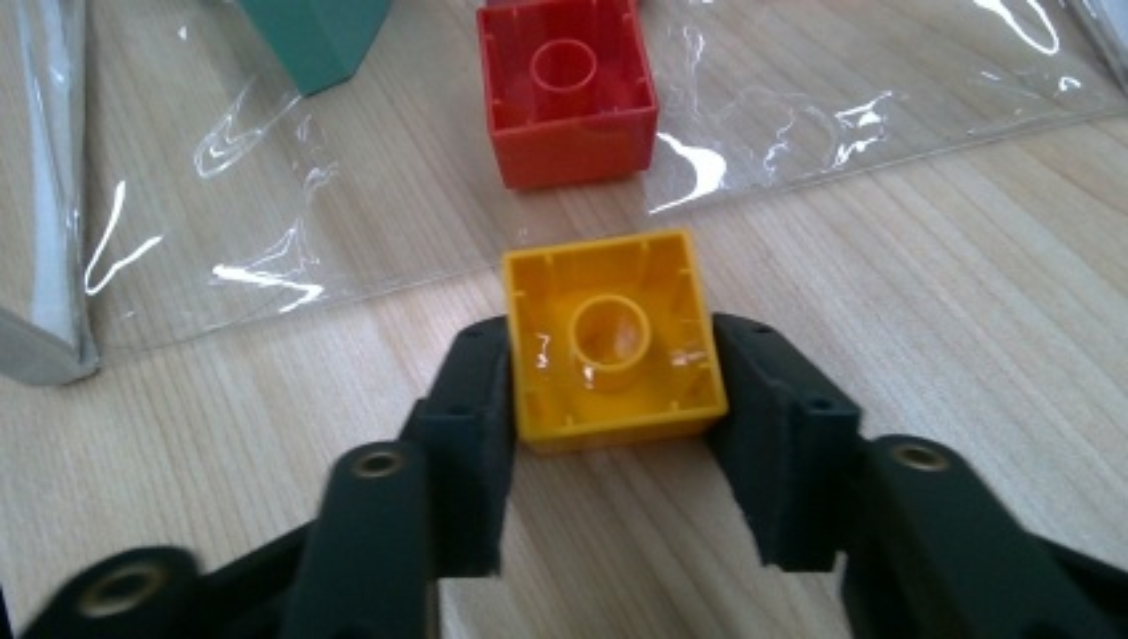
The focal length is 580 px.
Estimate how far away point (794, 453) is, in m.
0.07
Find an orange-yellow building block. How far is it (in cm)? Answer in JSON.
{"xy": [615, 368], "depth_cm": 8.2}
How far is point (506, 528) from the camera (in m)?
0.10
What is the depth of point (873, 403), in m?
0.11
